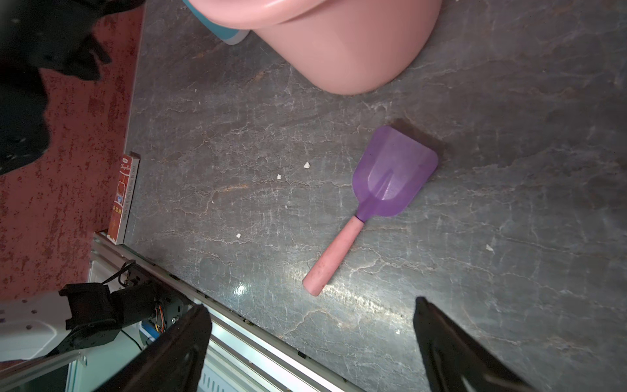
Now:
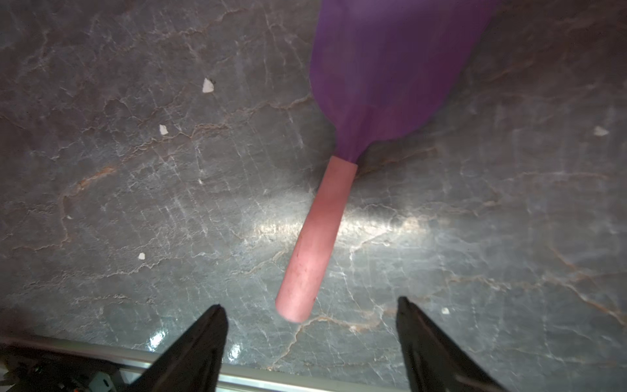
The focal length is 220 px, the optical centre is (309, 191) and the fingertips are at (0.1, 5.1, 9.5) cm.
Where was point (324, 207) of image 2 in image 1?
[343, 239]
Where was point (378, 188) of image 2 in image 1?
[373, 240]
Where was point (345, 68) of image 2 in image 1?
[369, 178]
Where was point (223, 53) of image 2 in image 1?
[319, 154]
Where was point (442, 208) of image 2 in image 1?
[404, 263]
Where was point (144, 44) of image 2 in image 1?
[286, 140]
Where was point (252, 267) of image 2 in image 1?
[294, 262]
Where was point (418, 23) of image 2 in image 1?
[403, 170]
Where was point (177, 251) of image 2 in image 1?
[258, 239]
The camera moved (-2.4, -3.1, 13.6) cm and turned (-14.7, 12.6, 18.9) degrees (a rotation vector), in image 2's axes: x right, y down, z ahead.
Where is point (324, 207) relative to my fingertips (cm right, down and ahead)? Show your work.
Match in image 1: (343, 239)
Lens distortion: small, but non-square pixels can throw off triangulation
Depth by eye ≈ 13.1 cm
Right of the camera = (x - centre x) * depth / focal length = (324 - 309) * 13.1 / 220 = 0.9 cm
Down from the camera = (y - centre y) * depth / focal length = (207 - 191) * 13.1 / 220 = 1.0 cm
Offset = (right, down, depth) - fingertips = (0.9, 1.0, 13.1) - (0.1, 5.1, 9.5) = (0.8, -4.1, 3.6) cm
Between the fingers? no
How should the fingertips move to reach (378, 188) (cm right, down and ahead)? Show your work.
Match in image 1: (373, 240)
Lens distortion: small
Corrected for the turn = (373, 240) rotated by (14.7, -12.6, -18.9) degrees = (326, 168)
Disparity in x = 326 - 378 = -52 px
Pixels from centre = 326 - 309 = 17 px
Depth = (focal length * move right - pixels from centre * move ahead) / disparity = (220 * (-2.4) - 17 * 13.6) / (-52) = (-528 - 231.2) / (-52) = -759.2 / (-52) = 14.6 cm
Right of the camera = (x - centre x) * depth / focal length = (378 - 309) * 14.6 / 220 = 4.6 cm
Down from the camera = (y - centre y) * depth / focal length = (188 - 191) * 14.6 / 220 = -0.2 cm
Offset = (right, down, depth) - fingertips = (4.6, -0.2, 14.6) - (0.1, 5.1, 9.5) = (4.5, -5.3, 5.1) cm
Between the fingers? no
